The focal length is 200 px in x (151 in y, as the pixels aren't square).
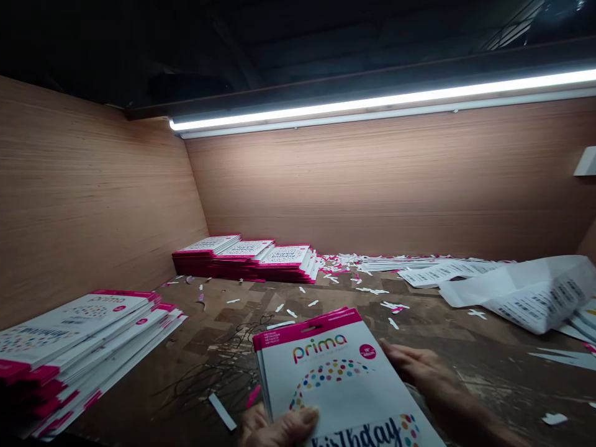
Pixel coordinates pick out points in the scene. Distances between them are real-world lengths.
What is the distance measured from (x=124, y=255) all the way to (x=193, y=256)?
0.574 ft

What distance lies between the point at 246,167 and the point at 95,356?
2.088 feet

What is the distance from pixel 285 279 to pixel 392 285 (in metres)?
0.292

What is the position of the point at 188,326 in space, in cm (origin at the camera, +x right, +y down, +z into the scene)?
(-23.4, 29.3, 40.9)

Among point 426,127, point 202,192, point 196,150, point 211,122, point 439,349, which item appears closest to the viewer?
point 439,349

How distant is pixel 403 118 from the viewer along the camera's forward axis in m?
0.526

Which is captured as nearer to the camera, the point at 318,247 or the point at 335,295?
the point at 335,295

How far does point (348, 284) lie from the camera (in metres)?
0.545

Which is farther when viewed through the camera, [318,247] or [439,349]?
[318,247]

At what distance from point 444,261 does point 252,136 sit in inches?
30.41

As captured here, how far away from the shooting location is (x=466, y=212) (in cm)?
63.7

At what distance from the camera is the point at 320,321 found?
0.272 m

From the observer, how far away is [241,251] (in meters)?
0.621

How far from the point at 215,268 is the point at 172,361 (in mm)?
296

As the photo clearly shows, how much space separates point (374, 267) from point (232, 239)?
505 mm

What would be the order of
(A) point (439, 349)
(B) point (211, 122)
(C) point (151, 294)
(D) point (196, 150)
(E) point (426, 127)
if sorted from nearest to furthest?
(A) point (439, 349)
(C) point (151, 294)
(B) point (211, 122)
(E) point (426, 127)
(D) point (196, 150)

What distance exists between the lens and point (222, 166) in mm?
649

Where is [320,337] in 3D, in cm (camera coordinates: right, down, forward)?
(2.9, 19.6, 25.3)

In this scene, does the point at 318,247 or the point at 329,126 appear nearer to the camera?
the point at 329,126

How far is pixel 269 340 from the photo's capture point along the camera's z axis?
24.8 cm

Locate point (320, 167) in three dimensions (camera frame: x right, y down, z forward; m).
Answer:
(0.069, -0.234, 0.612)

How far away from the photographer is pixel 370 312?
0.435 metres

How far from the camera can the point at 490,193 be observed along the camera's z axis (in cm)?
60.4
